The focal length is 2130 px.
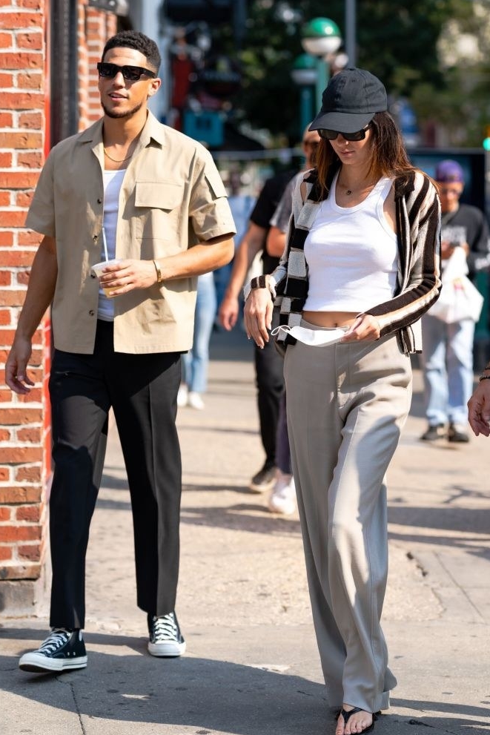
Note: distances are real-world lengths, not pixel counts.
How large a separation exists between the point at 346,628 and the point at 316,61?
811 inches

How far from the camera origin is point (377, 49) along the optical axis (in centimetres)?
5823

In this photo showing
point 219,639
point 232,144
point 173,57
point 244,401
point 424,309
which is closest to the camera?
point 424,309

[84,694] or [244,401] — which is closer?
[84,694]

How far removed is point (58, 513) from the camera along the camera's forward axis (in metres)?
7.58

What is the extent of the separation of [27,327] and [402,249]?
172cm

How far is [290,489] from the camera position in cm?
1204

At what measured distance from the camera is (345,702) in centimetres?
652

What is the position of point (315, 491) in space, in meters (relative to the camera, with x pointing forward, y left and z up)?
(6.81, -0.23, -0.40)

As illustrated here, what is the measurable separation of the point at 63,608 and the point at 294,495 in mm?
5110

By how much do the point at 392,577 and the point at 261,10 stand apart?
4940cm

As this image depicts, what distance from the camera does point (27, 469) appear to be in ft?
27.9

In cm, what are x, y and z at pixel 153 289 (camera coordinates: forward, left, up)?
(759, 33, 28)

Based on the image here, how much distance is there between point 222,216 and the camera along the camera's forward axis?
25.5ft

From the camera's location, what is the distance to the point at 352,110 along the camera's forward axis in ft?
21.4

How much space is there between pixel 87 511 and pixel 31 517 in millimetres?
914

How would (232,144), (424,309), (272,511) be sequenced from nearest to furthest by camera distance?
(424,309), (272,511), (232,144)

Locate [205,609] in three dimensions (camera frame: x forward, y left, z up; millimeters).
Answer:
(9072, 167, -1029)

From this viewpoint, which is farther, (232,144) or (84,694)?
(232,144)

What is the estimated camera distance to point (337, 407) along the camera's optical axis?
22.0 ft

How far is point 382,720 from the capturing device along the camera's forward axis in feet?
22.5

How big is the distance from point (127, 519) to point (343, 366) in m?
5.18

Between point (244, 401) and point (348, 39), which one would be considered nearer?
point (244, 401)
